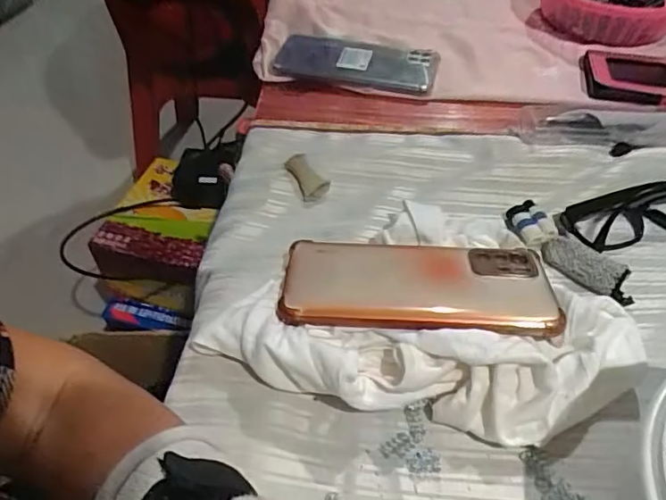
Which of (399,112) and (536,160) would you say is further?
(399,112)

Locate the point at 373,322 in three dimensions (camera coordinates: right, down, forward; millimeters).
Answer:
(23, 42, 313)

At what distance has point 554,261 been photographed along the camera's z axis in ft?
1.25

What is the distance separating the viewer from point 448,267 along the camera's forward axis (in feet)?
1.13

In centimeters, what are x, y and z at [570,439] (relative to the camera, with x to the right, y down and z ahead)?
(12.9, 10.3, 29.6)

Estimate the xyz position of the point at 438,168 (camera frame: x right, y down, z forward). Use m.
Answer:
(0.088, -0.068, 0.455)

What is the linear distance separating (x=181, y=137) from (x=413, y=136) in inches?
19.53

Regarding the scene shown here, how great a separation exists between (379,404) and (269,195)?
0.20 meters

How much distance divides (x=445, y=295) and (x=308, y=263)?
89 millimetres

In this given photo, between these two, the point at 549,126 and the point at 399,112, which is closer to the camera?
the point at 549,126

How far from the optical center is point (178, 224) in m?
0.84

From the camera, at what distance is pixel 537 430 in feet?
0.94

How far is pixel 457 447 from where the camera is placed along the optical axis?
0.30 m

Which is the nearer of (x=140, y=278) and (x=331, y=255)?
(x=331, y=255)

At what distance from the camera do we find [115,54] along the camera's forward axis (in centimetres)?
81.1

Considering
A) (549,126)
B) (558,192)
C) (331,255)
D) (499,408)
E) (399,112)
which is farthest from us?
(399,112)

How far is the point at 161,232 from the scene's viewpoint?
0.83 meters

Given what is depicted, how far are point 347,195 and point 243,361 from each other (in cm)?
18.0

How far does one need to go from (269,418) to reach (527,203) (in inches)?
9.73

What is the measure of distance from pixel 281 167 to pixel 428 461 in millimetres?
259

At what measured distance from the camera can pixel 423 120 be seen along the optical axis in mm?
530

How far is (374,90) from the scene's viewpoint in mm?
556

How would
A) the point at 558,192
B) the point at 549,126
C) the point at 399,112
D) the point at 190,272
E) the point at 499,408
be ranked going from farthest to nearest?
the point at 190,272 → the point at 399,112 → the point at 549,126 → the point at 558,192 → the point at 499,408
